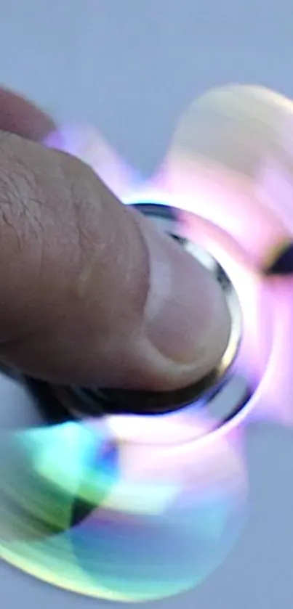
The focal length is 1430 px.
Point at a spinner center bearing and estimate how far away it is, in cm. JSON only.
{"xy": [195, 396], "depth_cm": 14.3}
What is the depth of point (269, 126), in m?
0.150
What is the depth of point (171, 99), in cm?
15.3
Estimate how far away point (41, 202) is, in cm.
11.6
